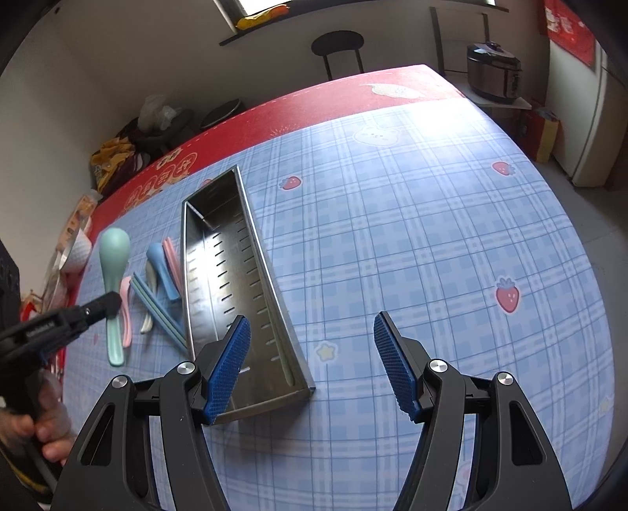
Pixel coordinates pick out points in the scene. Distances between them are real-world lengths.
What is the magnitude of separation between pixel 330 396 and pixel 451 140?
0.321 metres

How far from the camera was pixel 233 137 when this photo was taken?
44.0cm

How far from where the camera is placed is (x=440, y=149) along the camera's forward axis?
245mm

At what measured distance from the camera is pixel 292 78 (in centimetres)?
95.9

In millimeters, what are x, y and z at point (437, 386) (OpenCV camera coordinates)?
(43, 42, 66)

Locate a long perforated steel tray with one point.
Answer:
[251, 251]

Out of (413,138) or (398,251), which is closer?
(398,251)

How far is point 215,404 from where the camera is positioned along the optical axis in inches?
2.70

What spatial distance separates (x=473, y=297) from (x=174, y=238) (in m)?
0.394

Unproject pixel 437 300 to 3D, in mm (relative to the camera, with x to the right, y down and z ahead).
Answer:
(102, 31, 174)

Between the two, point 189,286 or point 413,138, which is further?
point 413,138

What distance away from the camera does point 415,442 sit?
0.419 feet

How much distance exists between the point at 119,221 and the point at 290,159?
511 millimetres

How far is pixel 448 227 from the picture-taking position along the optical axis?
199 millimetres

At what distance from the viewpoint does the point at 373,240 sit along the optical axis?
0.220m

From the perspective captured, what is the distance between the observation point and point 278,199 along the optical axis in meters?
0.291

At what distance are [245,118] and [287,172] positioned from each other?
0.957ft

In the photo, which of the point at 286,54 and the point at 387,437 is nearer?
the point at 387,437
